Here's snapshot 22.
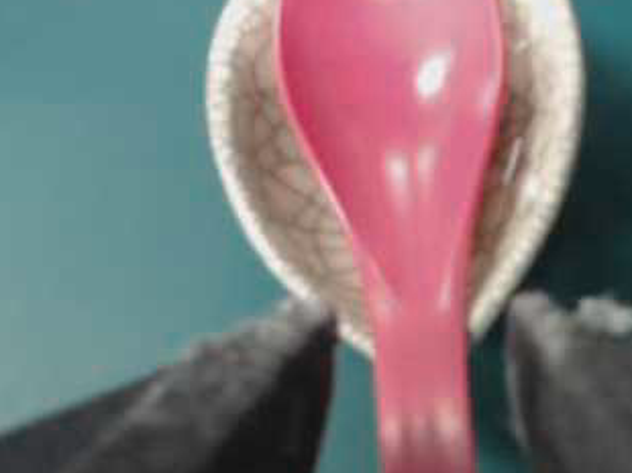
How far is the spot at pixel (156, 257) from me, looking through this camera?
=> 24.2 centimetres
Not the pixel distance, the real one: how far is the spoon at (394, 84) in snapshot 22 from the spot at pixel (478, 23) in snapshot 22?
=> 1.7 centimetres
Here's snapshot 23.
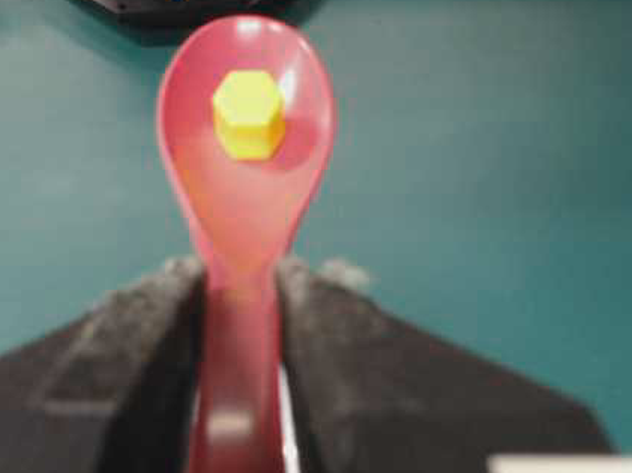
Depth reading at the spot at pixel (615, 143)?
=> 57.3 centimetres
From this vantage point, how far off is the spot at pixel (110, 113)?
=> 57.5 centimetres
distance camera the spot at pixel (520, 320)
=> 48.4 centimetres
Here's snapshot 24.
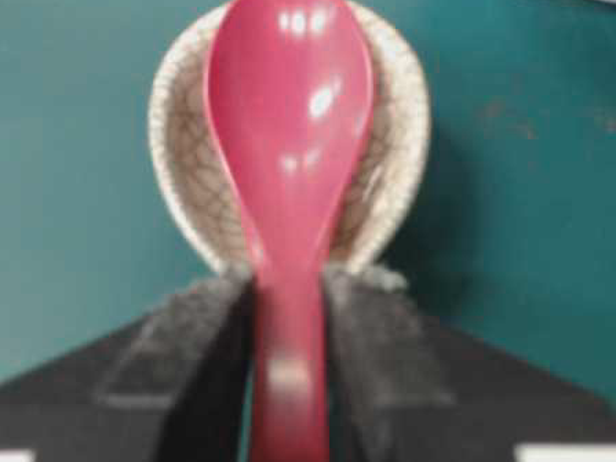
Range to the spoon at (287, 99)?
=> 19.8 centimetres
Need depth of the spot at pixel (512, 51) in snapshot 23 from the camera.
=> 63.0 centimetres
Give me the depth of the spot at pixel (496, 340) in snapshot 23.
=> 47.6 centimetres
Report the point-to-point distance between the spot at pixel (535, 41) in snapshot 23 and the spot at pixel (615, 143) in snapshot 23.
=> 10.2 centimetres
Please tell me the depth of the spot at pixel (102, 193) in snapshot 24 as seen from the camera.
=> 22.2 centimetres
